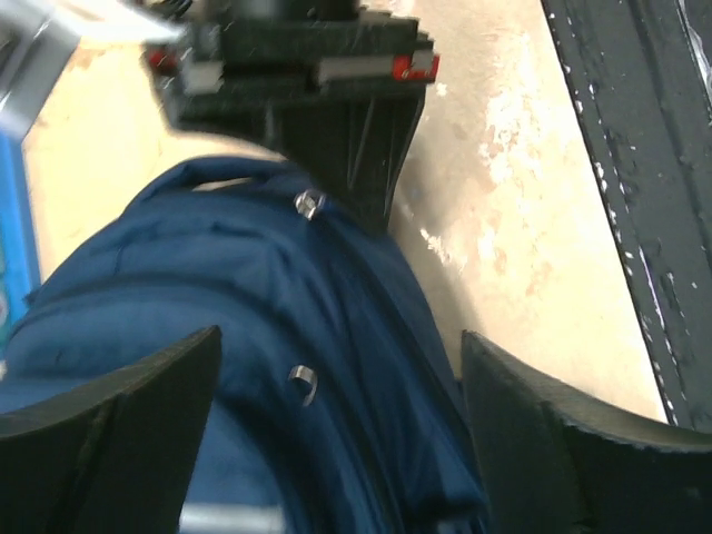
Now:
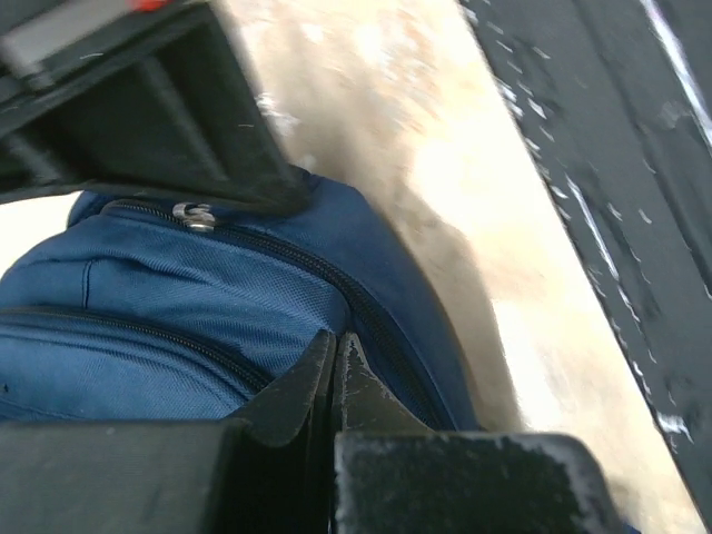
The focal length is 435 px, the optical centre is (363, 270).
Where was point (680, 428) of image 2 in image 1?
hidden
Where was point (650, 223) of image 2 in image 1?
[696, 288]
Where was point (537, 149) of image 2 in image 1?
[614, 216]
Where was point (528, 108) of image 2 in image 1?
[613, 184]
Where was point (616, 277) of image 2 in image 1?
[663, 327]
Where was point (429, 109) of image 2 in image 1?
[531, 169]
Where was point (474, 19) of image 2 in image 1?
[580, 107]
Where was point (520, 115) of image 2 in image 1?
[605, 187]
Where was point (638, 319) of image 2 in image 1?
[675, 363]
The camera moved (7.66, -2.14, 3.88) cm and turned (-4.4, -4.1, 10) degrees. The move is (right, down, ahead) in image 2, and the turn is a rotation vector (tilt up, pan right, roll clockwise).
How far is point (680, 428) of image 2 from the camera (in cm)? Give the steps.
Same point in image 1: hidden, so can't triangulate
Depth ≈ 19.9 cm
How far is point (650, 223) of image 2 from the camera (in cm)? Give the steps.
Same point in image 1: (696, 288)
Lens distortion: small
With the camera's turn undone = (696, 288) rotated by (4.4, 4.1, -10) degrees = (745, 190)
Shift in x = 745 - 650 = 95 px
Pixels from centre = 745 - 363 = 382 px
Depth = (focal length × move right - pixels from centre × move ahead) / shift = (435 × 7.66 - 382 × 3.88) / 95 = (3332.1 - 1482.16) / 95 = 1849.94 / 95 = 19.5 cm
